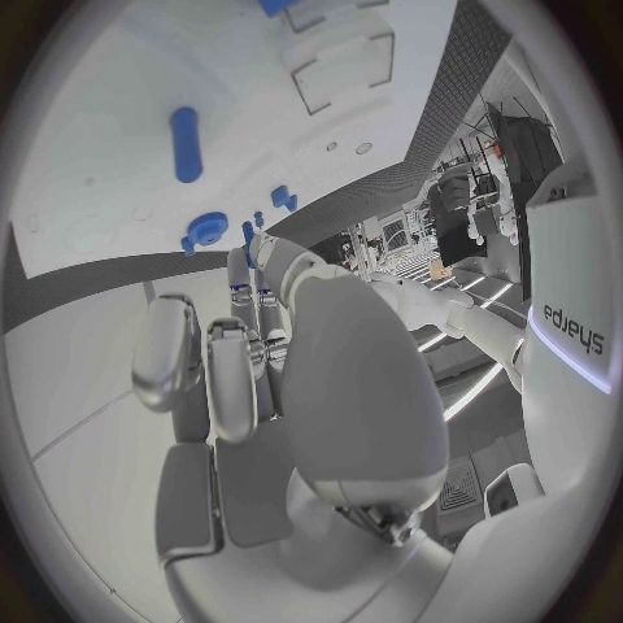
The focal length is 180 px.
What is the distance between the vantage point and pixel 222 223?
22.2 cm

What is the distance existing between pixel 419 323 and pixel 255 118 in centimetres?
47.8

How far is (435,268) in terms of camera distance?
2654mm

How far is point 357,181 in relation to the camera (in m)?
0.284

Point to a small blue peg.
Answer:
(248, 234)

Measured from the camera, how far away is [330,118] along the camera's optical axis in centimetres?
11.7

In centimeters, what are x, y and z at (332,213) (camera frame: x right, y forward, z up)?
(6.8, 41.4, 19.8)

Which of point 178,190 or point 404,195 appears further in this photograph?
point 404,195

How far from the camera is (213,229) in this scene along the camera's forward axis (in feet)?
0.708

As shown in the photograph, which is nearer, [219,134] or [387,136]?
[219,134]

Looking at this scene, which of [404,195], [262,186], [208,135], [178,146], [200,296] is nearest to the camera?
[178,146]

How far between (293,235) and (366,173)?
26.3 cm

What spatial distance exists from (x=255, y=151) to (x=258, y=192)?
2.98 inches

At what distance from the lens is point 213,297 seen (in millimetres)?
973

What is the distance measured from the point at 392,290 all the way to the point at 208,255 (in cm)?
42.3

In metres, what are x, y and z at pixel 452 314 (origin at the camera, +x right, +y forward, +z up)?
(0.419, 0.398, -0.009)

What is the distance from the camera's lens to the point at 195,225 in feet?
0.641

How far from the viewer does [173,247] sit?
225 mm
